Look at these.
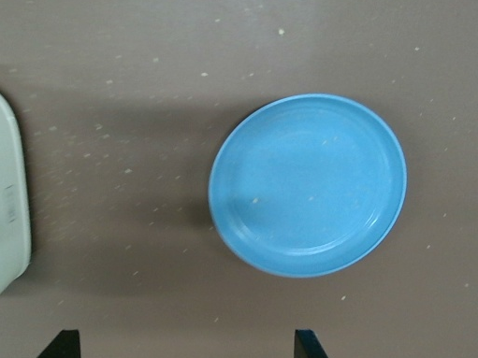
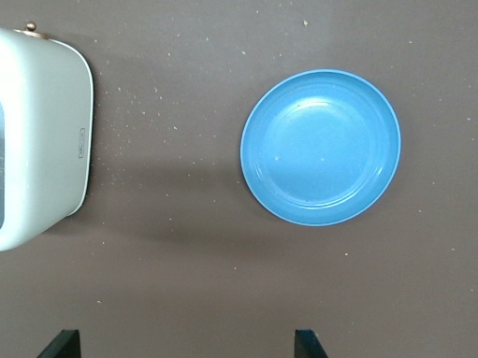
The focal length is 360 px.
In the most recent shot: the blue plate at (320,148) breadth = 19.9 centimetres
